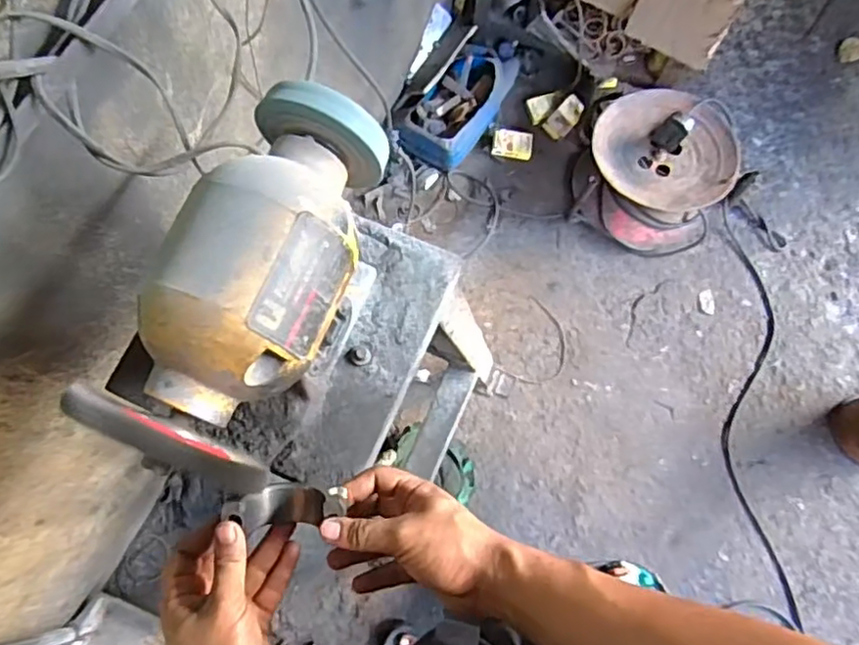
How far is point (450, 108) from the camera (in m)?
1.442
